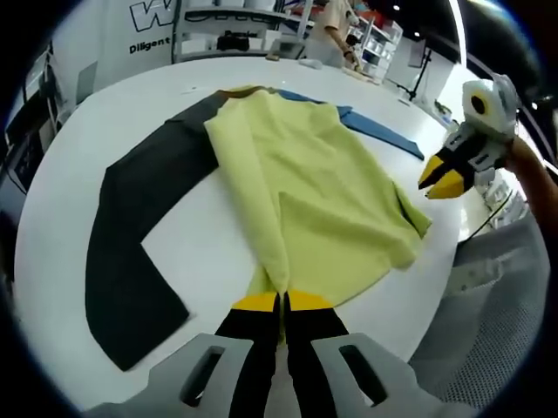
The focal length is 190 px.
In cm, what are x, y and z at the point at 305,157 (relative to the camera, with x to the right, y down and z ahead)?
(2.7, -6.2, 21.6)

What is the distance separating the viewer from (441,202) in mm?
251

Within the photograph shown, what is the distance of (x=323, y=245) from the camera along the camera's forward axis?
0.15m

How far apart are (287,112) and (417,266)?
29.6 centimetres

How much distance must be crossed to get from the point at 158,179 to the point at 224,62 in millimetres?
777

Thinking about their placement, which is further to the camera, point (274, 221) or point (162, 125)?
point (162, 125)

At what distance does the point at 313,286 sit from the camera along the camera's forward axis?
13.0 cm

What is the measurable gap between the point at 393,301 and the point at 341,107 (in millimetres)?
408

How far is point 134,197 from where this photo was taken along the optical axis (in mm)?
141

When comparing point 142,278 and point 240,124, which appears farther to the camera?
point 240,124

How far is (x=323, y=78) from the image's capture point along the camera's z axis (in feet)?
2.08

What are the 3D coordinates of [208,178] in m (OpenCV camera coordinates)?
(-0.076, -0.030, 0.176)

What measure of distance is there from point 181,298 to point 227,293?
35 mm

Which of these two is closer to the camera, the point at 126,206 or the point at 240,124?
the point at 126,206

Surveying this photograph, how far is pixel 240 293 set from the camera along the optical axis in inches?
4.66

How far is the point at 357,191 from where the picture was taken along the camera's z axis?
0.20 meters

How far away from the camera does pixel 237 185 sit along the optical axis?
0.16m
